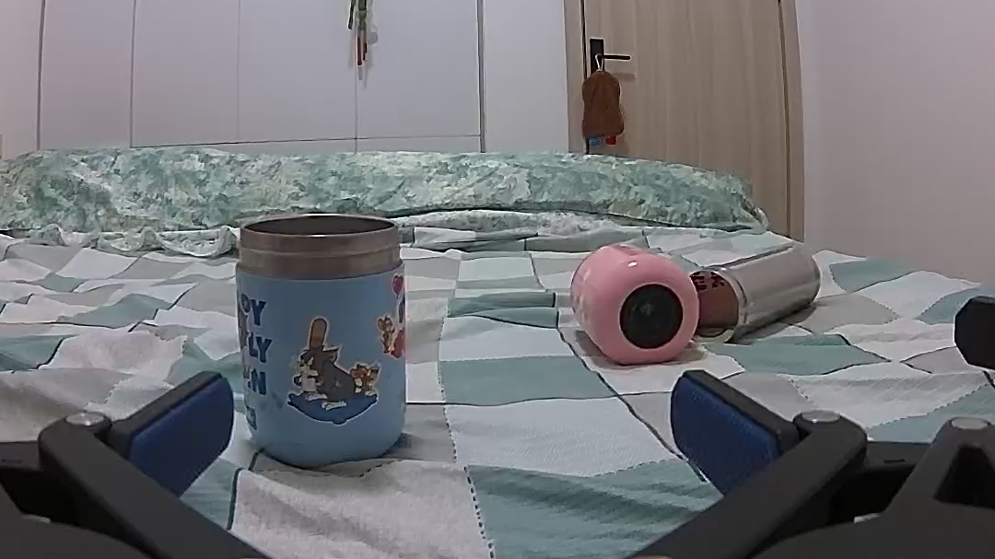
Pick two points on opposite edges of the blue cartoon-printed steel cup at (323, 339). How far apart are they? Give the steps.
True size ≈ 7.6 cm
Edge pixels: (239, 342), (404, 337)
Size in the image = √((404 - 239)² + (342 - 337)²) = 165 px
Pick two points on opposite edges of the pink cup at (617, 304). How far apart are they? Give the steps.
True size ≈ 9.1 cm
Edge pixels: (572, 304), (698, 304)
Size in the image = 698 - 572 = 126 px
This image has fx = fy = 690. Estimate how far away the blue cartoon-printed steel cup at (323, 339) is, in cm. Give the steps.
Distance = focal length × true size / size in the image = 690 × 7.6 / 165 = 31.8 cm
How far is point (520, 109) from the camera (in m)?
2.319
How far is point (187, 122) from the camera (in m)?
2.291
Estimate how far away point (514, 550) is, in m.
0.220
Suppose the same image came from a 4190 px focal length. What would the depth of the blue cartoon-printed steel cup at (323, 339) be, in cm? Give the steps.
Distance = focal length × true size / size in the image = 4190 × 7.6 / 165 = 193.0 cm
